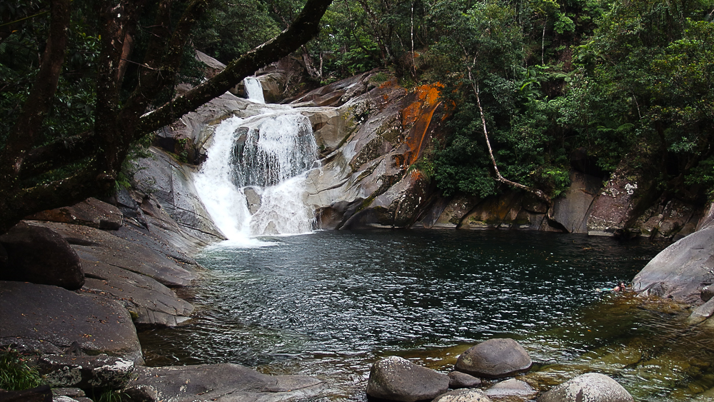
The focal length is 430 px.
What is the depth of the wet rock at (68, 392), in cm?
468.4
